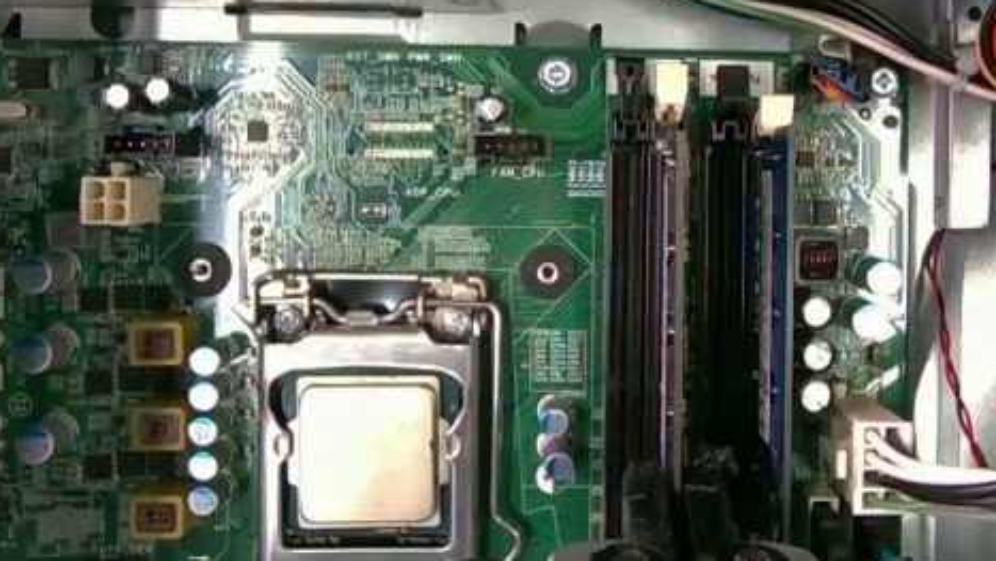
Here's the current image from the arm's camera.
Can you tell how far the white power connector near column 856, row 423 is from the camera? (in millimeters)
166
